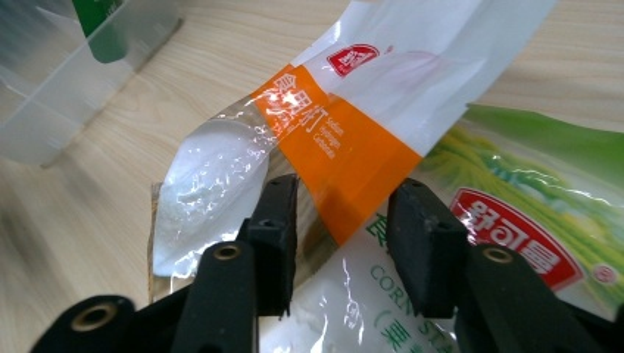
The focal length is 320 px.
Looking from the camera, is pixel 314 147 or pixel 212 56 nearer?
pixel 314 147

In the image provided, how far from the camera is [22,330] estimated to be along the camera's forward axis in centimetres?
21.9

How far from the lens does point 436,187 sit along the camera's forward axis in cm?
12.1

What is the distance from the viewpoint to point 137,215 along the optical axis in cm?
22.9

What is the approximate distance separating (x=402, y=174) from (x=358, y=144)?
38 mm

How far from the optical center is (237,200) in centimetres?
14.5

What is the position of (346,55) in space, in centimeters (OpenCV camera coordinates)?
(2.1, -7.2, 19.0)

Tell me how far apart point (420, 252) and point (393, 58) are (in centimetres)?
9.9

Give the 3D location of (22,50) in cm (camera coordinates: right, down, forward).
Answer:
(-32.0, -14.0, 35.3)

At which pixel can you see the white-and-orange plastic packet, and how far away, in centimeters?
[346,138], 12.2 centimeters

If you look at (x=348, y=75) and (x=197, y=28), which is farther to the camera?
(x=197, y=28)

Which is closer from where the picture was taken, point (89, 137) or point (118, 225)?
point (118, 225)

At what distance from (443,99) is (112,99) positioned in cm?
33.6

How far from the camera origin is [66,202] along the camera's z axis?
0.271 metres

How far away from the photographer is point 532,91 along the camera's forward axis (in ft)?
0.530

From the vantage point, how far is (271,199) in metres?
0.087

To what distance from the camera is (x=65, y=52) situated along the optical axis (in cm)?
37.8

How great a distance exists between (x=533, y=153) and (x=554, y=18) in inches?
4.65
